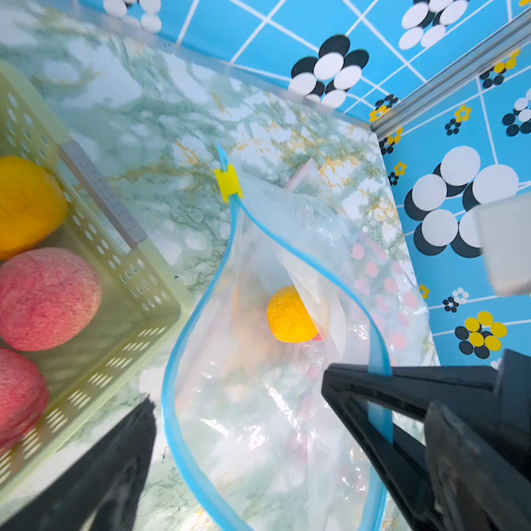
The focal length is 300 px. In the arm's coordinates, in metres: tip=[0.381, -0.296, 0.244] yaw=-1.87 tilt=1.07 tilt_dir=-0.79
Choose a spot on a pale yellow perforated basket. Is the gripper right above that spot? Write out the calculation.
Pale yellow perforated basket: pixel (122, 257)
Where the gripper would land: (111, 401)
Offset right in the image ≈ -0.027 m (measured parallel to the ground, though from here the point appears right of the landing spot)
Offset up in the image ≈ 0.100 m
Image right, in the arm's axes = (cos(yaw), sin(yaw)) = (cos(-1.87), sin(-1.87)) = (-0.295, -0.956)
Image up, in the arm's axes = (-sin(yaw), cos(yaw)) = (0.956, -0.295)
Move = offset right · image right + offset up · image up = -0.027 · (-0.295, -0.956) + 0.100 · (0.956, -0.295) = (0.104, -0.004) m
Goal = tip + move = (0.381, -0.296) + (0.104, -0.004) = (0.485, -0.300) m
Length of the move = √(0.104² + (-0.004)²) = 0.104 m
Lined up (within 0.02 m)? 0.104 ≥ 0.02, so no
